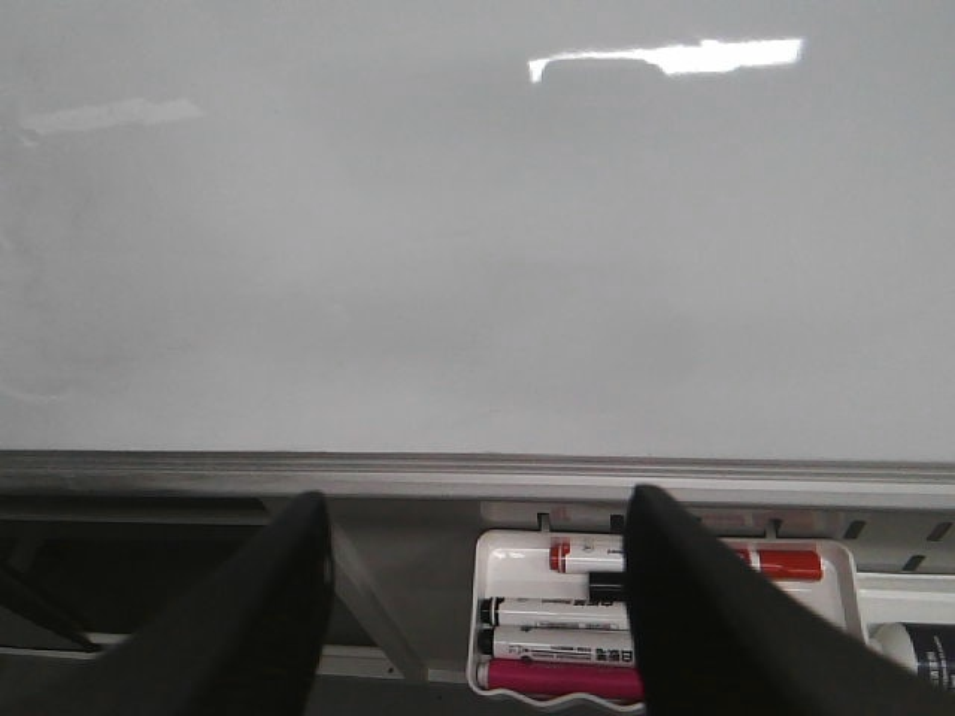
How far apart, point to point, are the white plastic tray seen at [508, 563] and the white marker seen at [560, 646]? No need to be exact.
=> approx. 2 inches
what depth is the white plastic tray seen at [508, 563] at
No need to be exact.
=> approx. 17 inches
